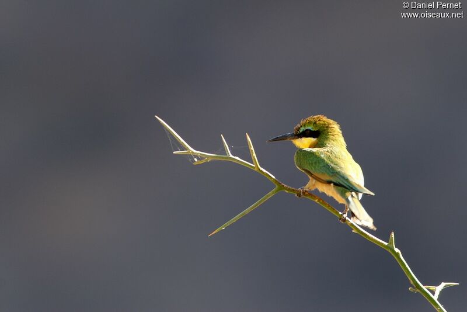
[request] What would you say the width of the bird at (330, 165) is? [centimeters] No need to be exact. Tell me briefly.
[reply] 5 cm wide.
